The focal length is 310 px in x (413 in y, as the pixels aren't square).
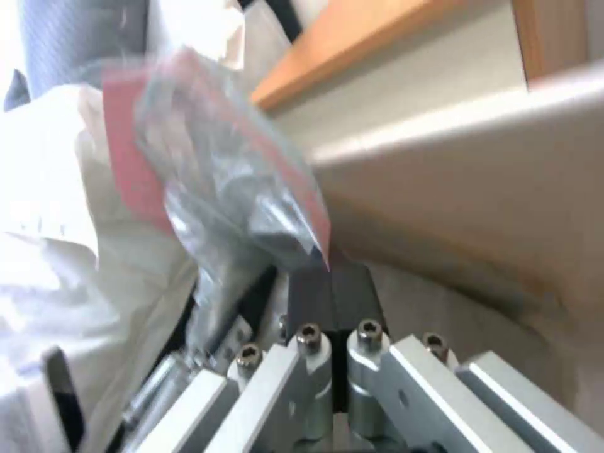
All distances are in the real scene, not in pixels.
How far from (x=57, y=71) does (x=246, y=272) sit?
0.559m

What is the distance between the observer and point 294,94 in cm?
40.0

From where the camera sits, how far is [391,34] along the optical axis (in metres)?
0.276

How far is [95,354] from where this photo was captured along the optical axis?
36.8 cm

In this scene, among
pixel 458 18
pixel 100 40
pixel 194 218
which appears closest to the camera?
pixel 194 218

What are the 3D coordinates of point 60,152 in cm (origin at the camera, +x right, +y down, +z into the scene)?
(-22.3, -5.3, 28.4)

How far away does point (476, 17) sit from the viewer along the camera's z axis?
0.250 m

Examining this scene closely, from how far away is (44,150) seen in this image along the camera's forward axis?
290 millimetres

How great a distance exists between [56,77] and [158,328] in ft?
1.257

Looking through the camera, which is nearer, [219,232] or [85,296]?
[219,232]

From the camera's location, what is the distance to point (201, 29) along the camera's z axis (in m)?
0.589

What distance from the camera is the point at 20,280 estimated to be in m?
0.343

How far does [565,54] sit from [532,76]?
0.367 ft

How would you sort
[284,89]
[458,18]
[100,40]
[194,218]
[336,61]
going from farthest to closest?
[100,40]
[284,89]
[336,61]
[458,18]
[194,218]

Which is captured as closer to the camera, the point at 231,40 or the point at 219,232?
the point at 219,232

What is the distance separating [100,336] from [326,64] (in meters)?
0.361

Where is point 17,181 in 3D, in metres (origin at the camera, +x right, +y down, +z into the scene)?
(-0.289, -0.036, 0.311)

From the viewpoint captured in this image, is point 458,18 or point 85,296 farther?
point 85,296

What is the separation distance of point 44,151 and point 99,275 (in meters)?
0.129

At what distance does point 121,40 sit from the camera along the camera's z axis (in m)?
0.556

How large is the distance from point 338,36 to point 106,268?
356 millimetres

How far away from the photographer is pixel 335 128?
1.313 ft

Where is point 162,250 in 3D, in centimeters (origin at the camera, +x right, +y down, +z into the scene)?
(-19.1, 2.3, 42.4)
